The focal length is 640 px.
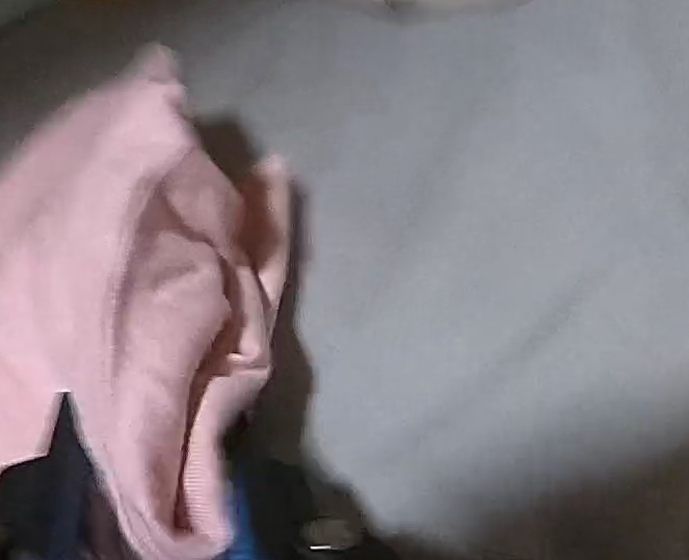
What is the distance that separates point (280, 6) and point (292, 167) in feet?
0.384

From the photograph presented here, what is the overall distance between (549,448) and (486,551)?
22mm

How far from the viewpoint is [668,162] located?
0.144m

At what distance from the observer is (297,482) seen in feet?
0.323

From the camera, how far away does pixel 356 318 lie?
140 millimetres

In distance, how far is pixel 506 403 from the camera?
0.118m

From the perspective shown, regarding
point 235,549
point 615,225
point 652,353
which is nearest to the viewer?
point 235,549

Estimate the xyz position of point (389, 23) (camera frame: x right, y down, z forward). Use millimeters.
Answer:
(20, -92, 223)

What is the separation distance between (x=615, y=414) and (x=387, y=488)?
0.045m

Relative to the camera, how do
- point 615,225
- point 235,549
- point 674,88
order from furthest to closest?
point 674,88 → point 615,225 → point 235,549

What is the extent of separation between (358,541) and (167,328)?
50 mm

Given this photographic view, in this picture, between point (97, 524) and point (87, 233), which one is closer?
point (97, 524)

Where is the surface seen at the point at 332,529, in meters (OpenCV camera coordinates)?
(0.000, 0.035, 0.086)

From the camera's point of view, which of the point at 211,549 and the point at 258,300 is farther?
the point at 258,300

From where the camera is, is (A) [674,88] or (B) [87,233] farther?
(A) [674,88]

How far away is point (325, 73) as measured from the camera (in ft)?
0.699

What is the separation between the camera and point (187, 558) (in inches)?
3.61

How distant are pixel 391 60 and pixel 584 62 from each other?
6.6cm

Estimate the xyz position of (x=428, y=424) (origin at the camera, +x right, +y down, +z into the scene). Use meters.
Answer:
(0.017, 0.027, 0.118)

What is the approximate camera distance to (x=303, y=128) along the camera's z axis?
194 mm

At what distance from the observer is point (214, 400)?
109mm

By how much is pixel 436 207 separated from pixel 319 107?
0.213 ft

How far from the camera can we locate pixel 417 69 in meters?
0.198
